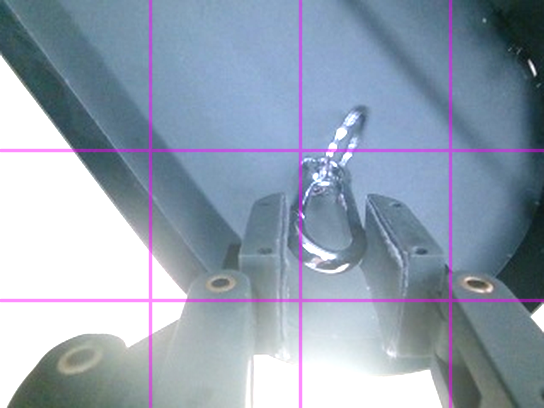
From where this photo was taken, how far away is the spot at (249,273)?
Somewhere near 7.6 centimeters.

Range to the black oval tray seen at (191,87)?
The black oval tray seen at (191,87) sits about 14.5 centimeters away.

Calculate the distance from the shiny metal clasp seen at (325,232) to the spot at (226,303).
Approximately 6.6 centimeters.

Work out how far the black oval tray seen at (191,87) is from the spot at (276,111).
Best guess: 3.4 centimeters.

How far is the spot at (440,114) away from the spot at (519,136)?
It's about 3.2 centimeters.

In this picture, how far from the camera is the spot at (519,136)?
I'd estimate 13.8 centimeters.

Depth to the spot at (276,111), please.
About 14.3 centimeters.

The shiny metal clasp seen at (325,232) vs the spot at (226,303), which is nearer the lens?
The spot at (226,303) is closer to the camera.

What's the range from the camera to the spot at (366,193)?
About 14.1 centimeters from the camera.

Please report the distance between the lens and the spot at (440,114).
14.0 centimeters, roughly.

